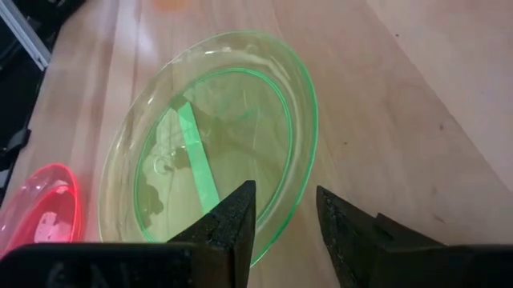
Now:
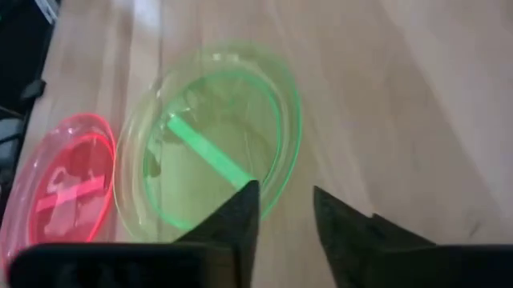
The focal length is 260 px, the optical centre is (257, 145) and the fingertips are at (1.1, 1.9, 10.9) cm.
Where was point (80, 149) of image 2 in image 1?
[47, 207]
